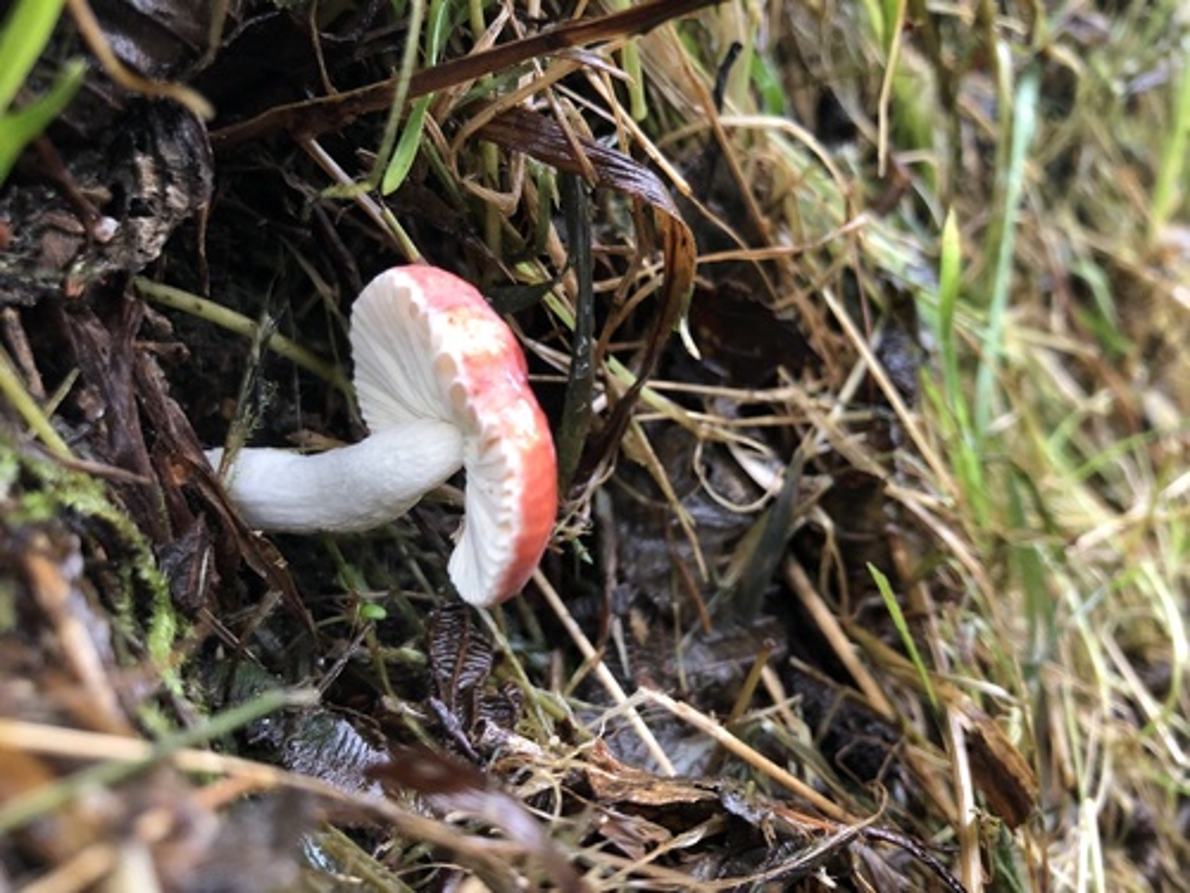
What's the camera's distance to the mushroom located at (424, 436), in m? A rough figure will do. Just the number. 0.21
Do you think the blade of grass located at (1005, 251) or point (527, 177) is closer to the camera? point (527, 177)
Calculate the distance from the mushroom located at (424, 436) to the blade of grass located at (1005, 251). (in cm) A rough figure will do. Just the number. 14
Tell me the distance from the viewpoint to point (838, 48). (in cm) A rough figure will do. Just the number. 32
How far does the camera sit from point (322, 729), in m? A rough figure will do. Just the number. 0.21
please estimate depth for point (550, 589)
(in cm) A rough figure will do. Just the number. 25
